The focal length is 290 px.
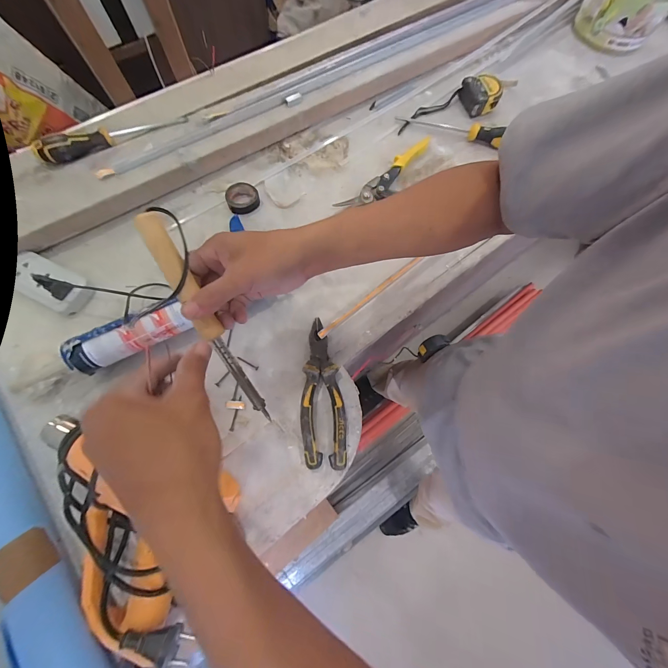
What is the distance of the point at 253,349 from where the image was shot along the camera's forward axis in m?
0.43

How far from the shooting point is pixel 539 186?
0.814ft

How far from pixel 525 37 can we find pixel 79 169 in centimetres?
90.4

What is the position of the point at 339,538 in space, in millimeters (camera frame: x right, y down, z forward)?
(18, 673, 963)

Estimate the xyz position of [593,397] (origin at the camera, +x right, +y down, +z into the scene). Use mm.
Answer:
(183, 45, 206)

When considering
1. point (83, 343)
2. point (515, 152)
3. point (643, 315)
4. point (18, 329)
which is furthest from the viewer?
point (18, 329)

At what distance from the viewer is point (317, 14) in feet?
4.42

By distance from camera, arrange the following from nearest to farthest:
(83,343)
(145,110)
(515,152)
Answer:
(515,152)
(83,343)
(145,110)

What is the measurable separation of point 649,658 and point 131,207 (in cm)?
68.0

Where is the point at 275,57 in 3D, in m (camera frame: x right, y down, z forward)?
(-0.110, -0.522, 0.550)

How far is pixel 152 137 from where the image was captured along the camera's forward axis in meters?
0.47

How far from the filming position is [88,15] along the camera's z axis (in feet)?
2.99

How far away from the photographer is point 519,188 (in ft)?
0.86

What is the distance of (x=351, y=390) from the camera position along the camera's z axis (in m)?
0.42

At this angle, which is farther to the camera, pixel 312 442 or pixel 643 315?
pixel 312 442

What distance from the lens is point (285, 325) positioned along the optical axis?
0.44 m

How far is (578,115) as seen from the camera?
0.733 ft

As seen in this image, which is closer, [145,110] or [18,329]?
[18,329]

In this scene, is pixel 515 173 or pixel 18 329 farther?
pixel 18 329

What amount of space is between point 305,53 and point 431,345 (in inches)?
24.66

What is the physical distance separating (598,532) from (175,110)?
78.2 cm

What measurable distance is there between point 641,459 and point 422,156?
1.793 feet

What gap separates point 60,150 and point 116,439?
1.688ft
